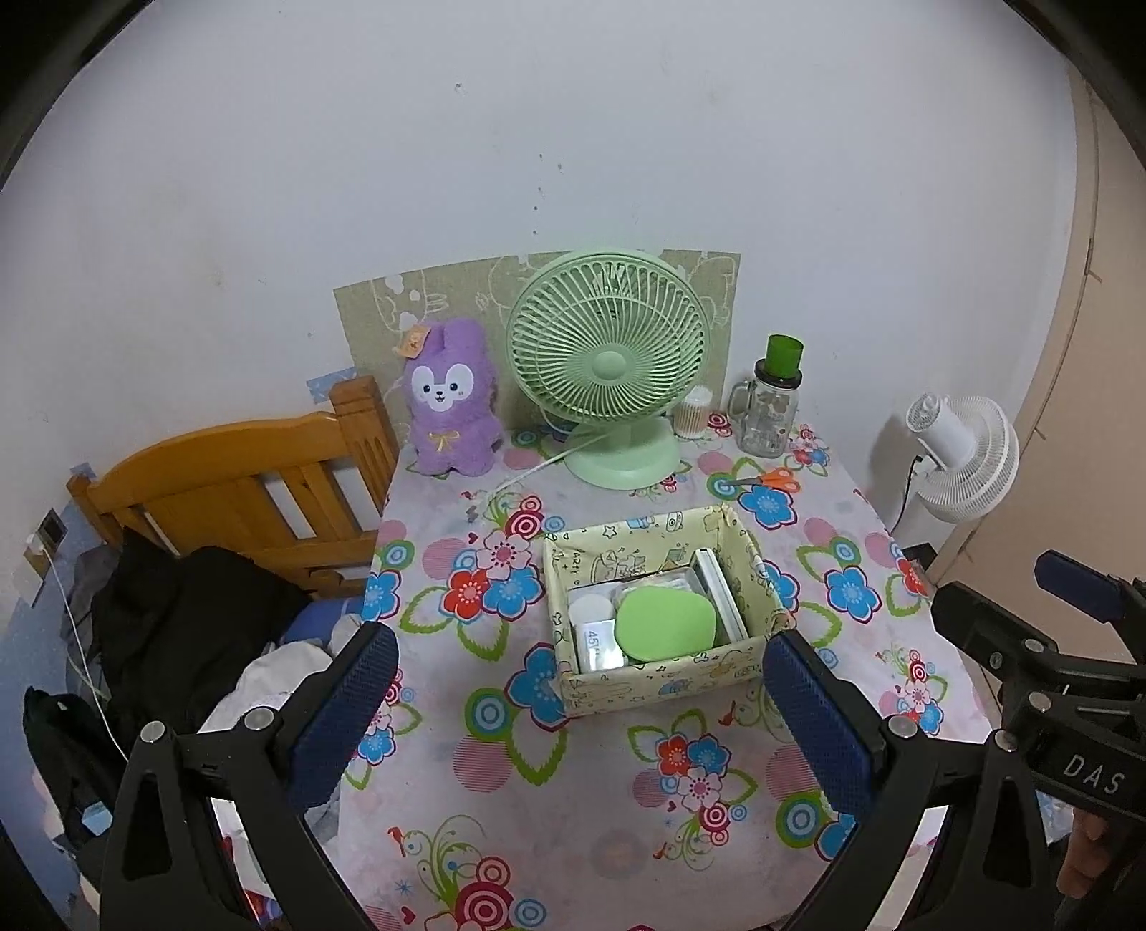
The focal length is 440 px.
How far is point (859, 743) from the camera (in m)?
0.060
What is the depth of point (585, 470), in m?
0.635
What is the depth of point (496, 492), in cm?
62.5
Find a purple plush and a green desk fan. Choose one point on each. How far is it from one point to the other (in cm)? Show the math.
Purple plush: at (455, 431), depth ≈ 60.0 cm
Green desk fan: at (607, 334), depth ≈ 41.2 cm
Offset across the image ≈ 21.1 cm
Depth offset = 60.0 - 41.2 = 18.8 cm
Total distance = sqrt(offset across the image^2 + depth offset^2) = sqrt(21.1^2 + 18.8^2) = 28.3 cm
